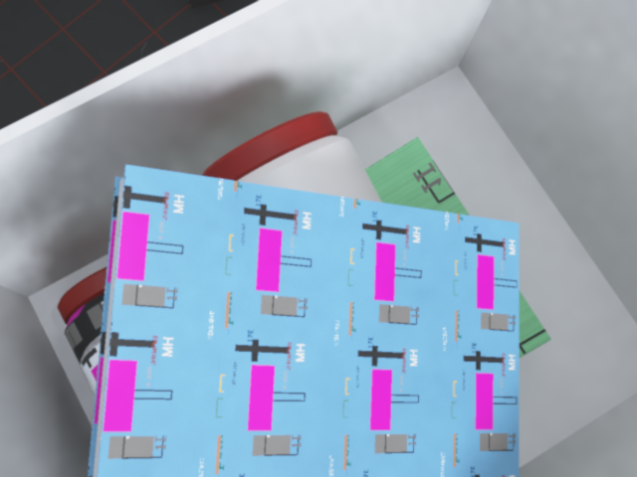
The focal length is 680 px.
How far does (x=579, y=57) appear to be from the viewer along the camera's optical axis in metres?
0.423

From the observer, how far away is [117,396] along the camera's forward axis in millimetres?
252

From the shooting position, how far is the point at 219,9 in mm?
573

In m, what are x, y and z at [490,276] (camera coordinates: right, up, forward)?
(0.084, -0.019, 0.336)

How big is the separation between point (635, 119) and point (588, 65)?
44 millimetres

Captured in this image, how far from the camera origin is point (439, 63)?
1.757ft

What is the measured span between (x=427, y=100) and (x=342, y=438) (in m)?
0.342

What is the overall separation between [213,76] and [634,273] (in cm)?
32.8

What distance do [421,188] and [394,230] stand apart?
0.172 m

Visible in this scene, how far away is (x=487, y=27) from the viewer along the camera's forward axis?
1.636ft

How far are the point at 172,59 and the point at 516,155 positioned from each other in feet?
1.061

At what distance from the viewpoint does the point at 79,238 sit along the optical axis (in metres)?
0.457

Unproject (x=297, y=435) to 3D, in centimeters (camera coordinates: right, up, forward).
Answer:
(-0.9, -8.2, 28.2)

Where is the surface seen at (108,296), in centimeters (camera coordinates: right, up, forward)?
(-8.6, -2.4, 27.7)

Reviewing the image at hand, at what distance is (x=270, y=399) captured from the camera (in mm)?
278

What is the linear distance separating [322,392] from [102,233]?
246mm

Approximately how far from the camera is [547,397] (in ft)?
1.660

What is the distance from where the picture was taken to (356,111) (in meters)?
0.533
